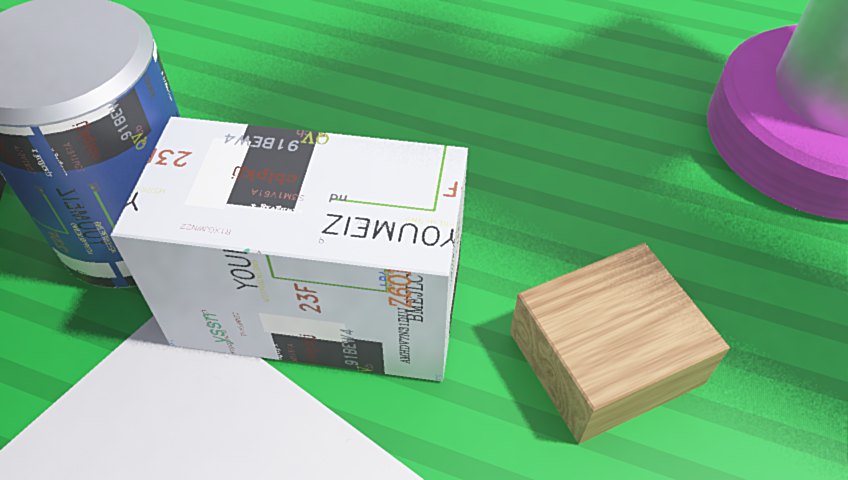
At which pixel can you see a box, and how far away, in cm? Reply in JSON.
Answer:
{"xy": [299, 245], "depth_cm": 25.5}

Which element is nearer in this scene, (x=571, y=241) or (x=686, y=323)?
(x=686, y=323)

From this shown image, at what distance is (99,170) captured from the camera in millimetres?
280

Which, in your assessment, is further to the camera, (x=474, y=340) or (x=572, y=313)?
(x=474, y=340)

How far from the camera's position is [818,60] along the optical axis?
34.1 centimetres

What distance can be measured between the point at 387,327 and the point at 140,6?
0.313 m

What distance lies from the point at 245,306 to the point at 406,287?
0.069 m

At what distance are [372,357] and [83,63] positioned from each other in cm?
15.6

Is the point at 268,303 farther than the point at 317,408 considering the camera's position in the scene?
No

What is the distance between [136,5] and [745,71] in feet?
1.206

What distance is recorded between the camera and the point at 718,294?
13.42 inches

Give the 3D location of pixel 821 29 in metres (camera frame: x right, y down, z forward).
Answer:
(0.181, -0.096, 0.335)

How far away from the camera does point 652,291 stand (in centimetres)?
30.2

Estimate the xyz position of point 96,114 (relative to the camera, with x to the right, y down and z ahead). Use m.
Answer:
(-0.116, -0.045, 0.263)

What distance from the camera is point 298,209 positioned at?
265mm

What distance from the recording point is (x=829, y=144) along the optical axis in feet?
1.151

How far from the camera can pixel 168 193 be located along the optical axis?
0.270 m

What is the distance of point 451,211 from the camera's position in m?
0.265

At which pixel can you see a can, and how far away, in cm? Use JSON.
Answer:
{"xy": [79, 123], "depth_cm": 26.1}
